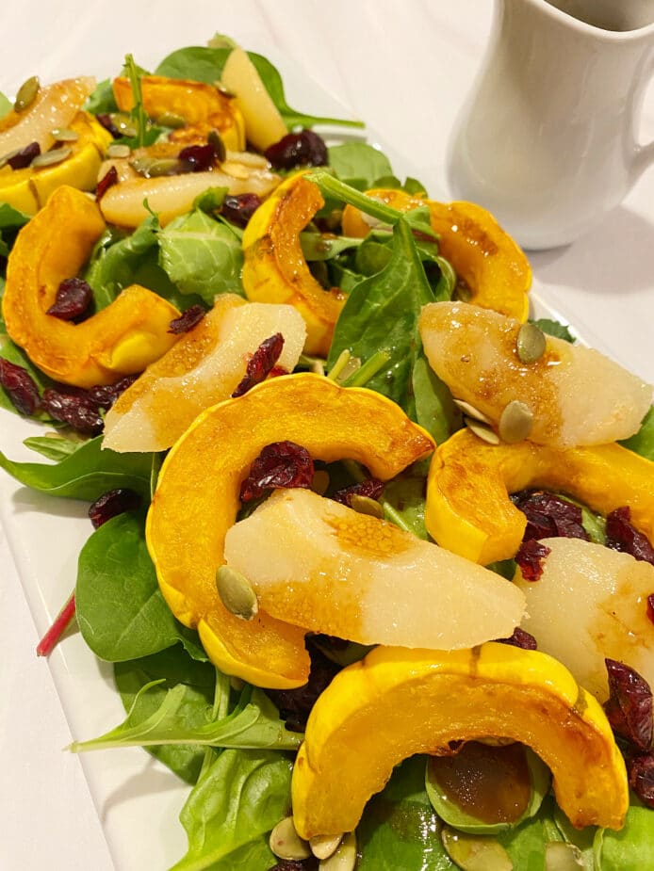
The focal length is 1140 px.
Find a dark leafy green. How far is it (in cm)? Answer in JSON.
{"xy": [124, 597], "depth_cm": 26.6}
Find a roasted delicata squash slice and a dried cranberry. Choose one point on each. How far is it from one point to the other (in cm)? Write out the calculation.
Roasted delicata squash slice: at (453, 712), depth: about 23.7 cm
Dried cranberry: at (306, 692), depth: about 25.4 cm
Offset in the image plane: about 3.1 cm
Depth offset = 25.4 - 23.7 = 1.7 cm
Total distance = sqrt(offset in the image plane^2 + depth offset^2) = sqrt(3.1^2 + 1.7^2) = 3.5 cm
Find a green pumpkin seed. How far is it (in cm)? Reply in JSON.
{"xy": [475, 851], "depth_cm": 24.4}
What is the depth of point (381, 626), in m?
0.23
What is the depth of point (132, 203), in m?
0.32
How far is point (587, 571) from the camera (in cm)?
26.1
